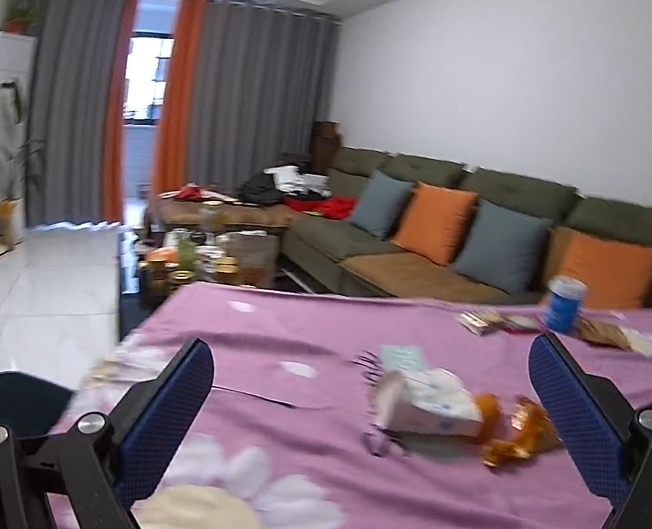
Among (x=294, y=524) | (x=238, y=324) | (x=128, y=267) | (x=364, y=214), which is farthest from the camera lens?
(x=364, y=214)

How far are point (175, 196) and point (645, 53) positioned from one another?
3.076m

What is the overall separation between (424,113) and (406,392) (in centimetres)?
276.3

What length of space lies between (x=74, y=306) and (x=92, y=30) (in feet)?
8.453

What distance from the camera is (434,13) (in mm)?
2507

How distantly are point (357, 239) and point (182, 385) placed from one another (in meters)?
2.141

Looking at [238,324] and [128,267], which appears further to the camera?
[128,267]

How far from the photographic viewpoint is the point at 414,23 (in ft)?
8.915

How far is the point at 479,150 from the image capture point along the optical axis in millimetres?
2256

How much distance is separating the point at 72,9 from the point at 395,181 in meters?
3.351

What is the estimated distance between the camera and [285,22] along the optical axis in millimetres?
3449

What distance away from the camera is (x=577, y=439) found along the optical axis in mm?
75

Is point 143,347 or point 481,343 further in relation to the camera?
point 481,343

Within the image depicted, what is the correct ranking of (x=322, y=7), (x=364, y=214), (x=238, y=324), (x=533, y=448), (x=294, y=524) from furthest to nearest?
1. (x=322, y=7)
2. (x=364, y=214)
3. (x=238, y=324)
4. (x=533, y=448)
5. (x=294, y=524)

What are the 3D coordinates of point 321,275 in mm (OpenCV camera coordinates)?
(-25, 61, 2212)

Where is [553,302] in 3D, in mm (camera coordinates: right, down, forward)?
(336, 64, 514)

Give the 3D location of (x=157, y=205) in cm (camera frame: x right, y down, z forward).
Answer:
(-131.6, -43.1, 282.5)

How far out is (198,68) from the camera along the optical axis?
3.258 metres

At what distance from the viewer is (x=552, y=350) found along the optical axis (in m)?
0.094

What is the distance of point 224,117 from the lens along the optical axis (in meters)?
3.550

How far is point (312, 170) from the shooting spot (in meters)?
3.716

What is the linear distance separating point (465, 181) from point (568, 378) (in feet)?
7.343
